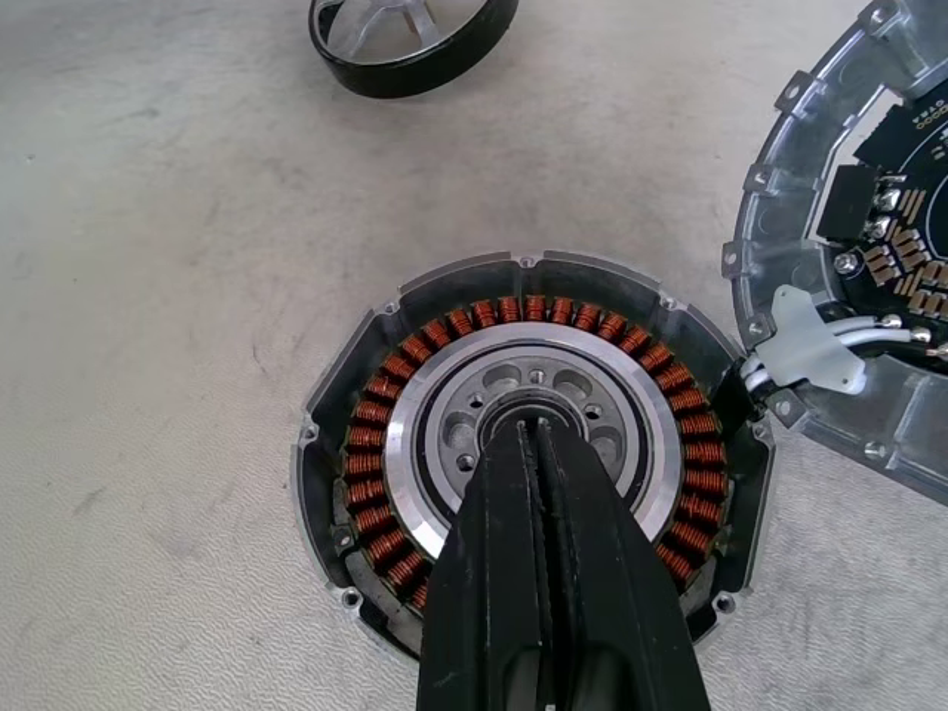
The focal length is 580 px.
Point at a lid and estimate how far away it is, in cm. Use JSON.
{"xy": [861, 384], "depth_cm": 9.4}
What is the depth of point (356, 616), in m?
0.095
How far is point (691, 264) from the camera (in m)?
0.166
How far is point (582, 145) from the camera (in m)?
0.198
